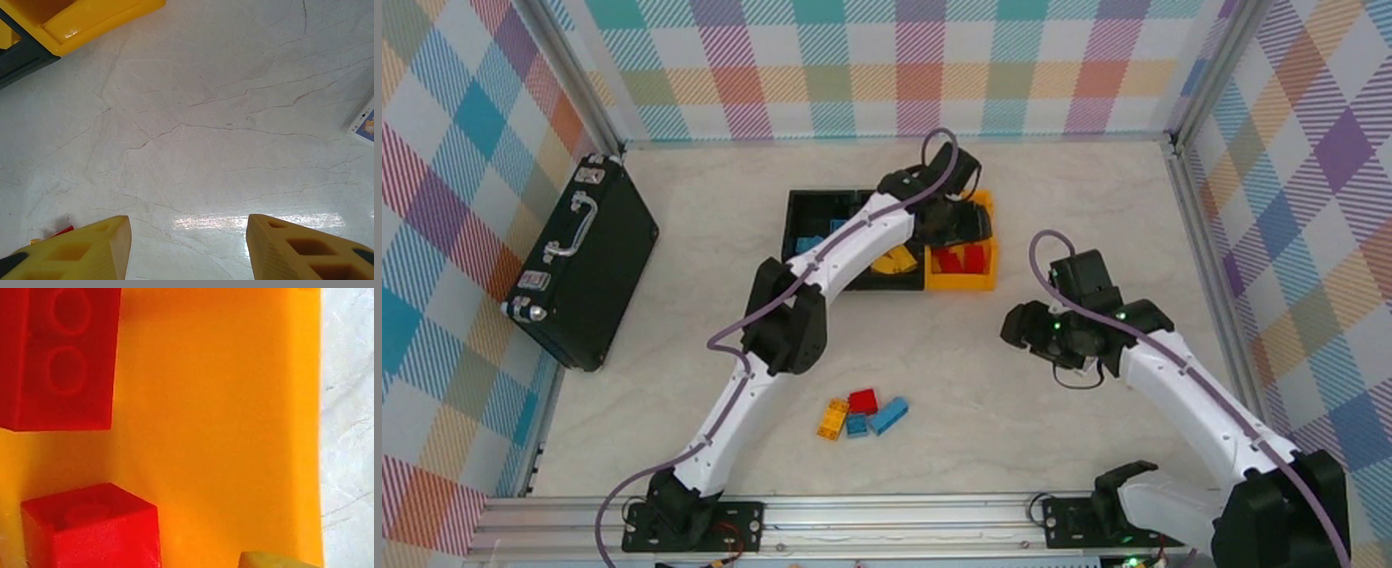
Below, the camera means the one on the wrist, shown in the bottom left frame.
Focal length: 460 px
<question>Could you tell me how far apart the surface at (193, 319) and the yellow-orange bin at (252, 294) really are?</question>
<answer>Roughly 22 mm in a straight line.</answer>
<question>Could you tell me how far apart the surface at (31, 401) and the surface at (103, 316) really are?</question>
<answer>Roughly 29 mm in a straight line.</answer>
<question>Could you tell me how far apart the surface at (330, 530) and the surface at (343, 566) really are?</question>
<answer>Roughly 22 mm in a straight line.</answer>
<question>Could you tell me how far apart the surface at (200, 408) and the surface at (283, 392) really are?</question>
<answer>Roughly 29 mm in a straight line.</answer>
<question>Need the camera-distance difference: the surface at (330, 530) minus the surface at (200, 408).</question>
<answer>Close to 105 mm.</answer>
<question>In terms of distance from the camera, does the surface at (103, 316) exceed the surface at (283, 392)? Yes or no?</question>
<answer>Yes</answer>
<question>How much farther off is the surface at (343, 566) than the yellow-orange bin at (252, 294)?</question>
<answer>136 mm, approximately.</answer>
<question>Estimate how far from the lens the surface at (193, 319) is.</question>
<answer>About 118 mm from the camera.</answer>
